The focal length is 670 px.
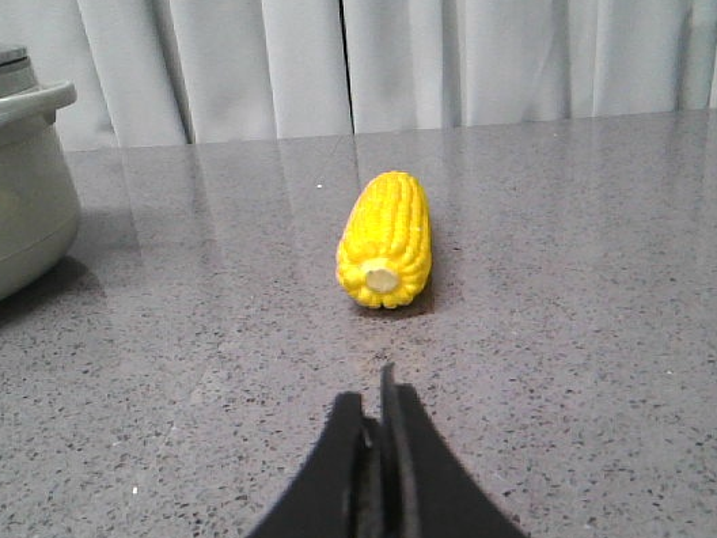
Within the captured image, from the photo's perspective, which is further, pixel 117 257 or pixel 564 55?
pixel 564 55

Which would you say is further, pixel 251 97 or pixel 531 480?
pixel 251 97

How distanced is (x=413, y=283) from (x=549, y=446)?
4.68 inches

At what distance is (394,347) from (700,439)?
137 mm

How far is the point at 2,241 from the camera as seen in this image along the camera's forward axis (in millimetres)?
381

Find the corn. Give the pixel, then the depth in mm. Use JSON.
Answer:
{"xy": [384, 239], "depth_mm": 348}

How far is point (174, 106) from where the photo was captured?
78.7 centimetres

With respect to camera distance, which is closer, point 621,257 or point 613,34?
point 621,257

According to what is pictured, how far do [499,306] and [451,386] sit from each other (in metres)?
0.080

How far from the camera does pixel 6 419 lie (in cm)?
30.5

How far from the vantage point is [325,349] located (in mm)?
334

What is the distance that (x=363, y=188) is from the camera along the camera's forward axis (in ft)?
1.899

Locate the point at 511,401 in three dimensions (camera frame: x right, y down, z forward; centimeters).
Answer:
(6.4, 5.5, 28.0)

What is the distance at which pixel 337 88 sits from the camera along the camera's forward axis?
2.477ft

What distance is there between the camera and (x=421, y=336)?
33.6 centimetres

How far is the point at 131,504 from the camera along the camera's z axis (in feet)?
0.809

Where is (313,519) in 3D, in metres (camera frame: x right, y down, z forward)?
(-0.005, 0.028, 0.076)

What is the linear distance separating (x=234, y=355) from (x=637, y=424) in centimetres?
18.8
